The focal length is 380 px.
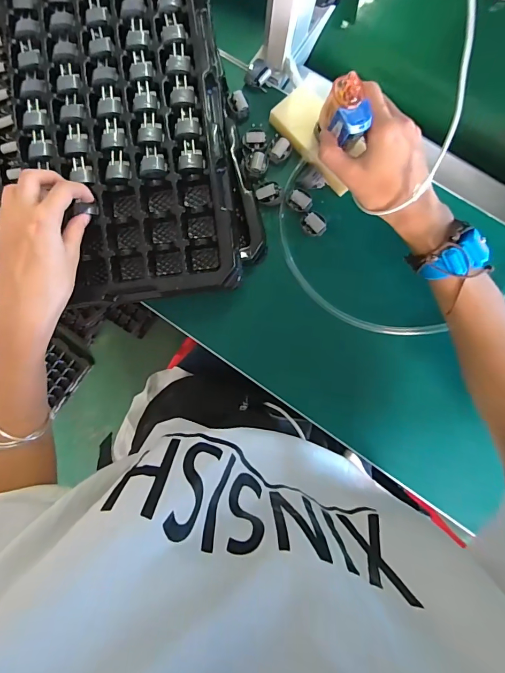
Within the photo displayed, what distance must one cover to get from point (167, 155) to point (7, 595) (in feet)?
1.11

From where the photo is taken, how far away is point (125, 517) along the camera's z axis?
0.833 feet

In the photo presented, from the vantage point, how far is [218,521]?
29.9cm

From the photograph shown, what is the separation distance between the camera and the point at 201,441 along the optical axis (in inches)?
13.01

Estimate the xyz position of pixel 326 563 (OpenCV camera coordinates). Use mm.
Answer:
(43, 138, 271)

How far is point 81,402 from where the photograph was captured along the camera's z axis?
1154mm

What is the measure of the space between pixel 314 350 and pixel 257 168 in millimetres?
215

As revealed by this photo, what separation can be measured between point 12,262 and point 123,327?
86.2 cm

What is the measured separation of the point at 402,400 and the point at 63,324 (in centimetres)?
106.3

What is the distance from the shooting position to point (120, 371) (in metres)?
1.13

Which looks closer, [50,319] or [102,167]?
[50,319]

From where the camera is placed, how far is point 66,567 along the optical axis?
9.00 inches

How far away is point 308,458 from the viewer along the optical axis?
408 millimetres

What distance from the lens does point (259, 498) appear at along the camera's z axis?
0.34 metres

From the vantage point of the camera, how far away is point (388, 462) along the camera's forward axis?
1.454 ft

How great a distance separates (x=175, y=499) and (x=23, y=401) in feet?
0.51

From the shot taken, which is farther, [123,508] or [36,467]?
[36,467]

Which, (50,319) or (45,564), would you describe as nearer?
(45,564)

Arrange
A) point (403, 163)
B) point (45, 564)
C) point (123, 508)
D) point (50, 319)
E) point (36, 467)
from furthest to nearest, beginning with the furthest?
point (36, 467), point (403, 163), point (50, 319), point (123, 508), point (45, 564)

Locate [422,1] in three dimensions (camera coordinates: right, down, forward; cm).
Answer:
(23.3, -46.1, 47.7)

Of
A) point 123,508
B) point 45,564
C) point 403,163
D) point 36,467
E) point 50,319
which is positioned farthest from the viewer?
point 36,467

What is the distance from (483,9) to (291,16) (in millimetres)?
288

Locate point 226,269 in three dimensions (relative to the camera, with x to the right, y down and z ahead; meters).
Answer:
(-0.027, -0.067, 0.354)
